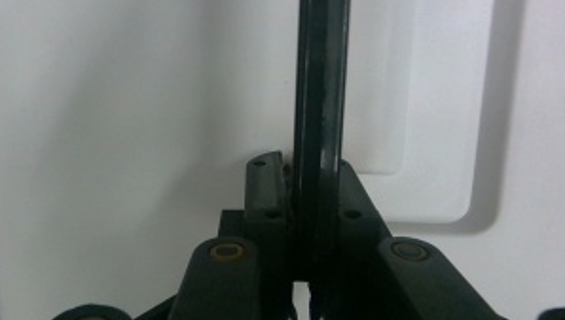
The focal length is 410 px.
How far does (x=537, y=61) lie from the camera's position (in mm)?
136

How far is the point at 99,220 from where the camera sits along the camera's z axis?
0.148 m

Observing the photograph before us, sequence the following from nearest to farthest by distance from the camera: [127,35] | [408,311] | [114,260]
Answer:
[408,311] → [127,35] → [114,260]

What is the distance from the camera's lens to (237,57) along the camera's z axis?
0.438ft

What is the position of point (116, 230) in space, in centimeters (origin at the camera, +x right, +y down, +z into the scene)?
(-6.2, 2.6, 14.9)

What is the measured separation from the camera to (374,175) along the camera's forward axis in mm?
150

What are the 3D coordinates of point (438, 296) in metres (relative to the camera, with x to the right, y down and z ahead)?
(0.024, 0.021, 0.064)

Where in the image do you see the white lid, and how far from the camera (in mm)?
(137,108), 137 mm

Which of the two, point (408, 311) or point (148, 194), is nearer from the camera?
point (408, 311)

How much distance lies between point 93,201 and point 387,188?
10.8cm

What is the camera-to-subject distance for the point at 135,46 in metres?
0.131

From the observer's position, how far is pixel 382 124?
0.144 metres

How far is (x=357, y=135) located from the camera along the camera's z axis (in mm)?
146

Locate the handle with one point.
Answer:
[323, 89]

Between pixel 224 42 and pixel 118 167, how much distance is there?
0.058 metres

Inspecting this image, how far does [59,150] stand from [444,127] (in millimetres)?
134

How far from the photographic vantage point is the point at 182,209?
0.485ft

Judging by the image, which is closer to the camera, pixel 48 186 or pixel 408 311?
pixel 408 311
